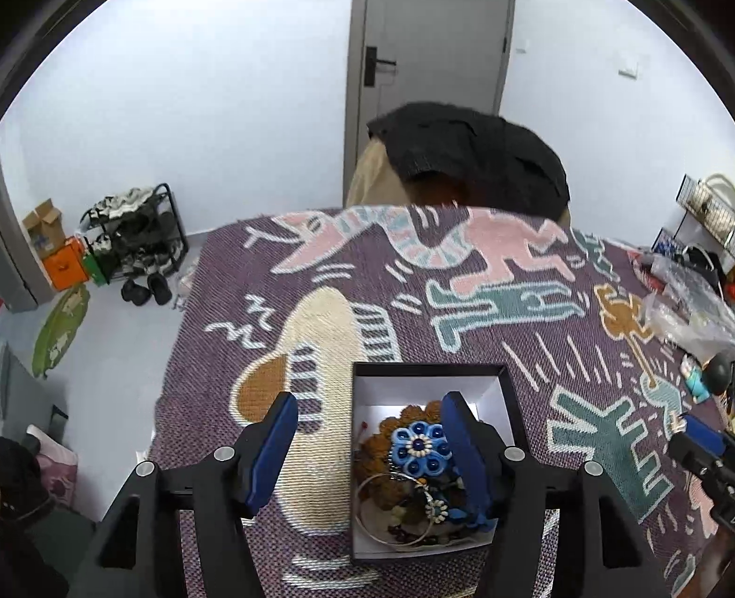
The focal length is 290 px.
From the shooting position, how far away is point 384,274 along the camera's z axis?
0.33 metres

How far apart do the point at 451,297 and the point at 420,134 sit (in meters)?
0.39

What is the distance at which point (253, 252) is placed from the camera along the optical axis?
33.5cm

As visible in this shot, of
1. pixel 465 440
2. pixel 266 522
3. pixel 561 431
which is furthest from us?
pixel 561 431

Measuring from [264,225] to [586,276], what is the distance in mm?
490

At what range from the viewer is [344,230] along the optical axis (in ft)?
1.20

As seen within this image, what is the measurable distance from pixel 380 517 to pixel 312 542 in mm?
49

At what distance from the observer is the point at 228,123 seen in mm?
1179

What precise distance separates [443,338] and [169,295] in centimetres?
154.2

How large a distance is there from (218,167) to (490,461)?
5.636 ft

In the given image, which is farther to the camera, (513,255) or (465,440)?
(513,255)

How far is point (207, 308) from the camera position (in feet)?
0.87

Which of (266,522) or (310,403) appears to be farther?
(310,403)

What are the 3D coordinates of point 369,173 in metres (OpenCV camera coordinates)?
(0.004, -0.260, 0.558)

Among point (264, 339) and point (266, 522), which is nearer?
point (266, 522)

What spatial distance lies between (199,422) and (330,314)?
0.515 feet

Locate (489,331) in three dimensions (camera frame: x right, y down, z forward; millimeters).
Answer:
(124, 32, 274)

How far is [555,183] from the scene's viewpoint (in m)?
0.52

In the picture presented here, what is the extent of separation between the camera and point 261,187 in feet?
4.88

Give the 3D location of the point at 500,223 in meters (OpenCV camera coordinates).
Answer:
(0.196, -0.114, 0.388)

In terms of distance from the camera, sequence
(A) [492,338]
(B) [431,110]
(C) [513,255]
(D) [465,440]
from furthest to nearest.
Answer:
(B) [431,110] > (C) [513,255] > (A) [492,338] > (D) [465,440]

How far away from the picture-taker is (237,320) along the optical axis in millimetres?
262

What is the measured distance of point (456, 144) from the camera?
514mm
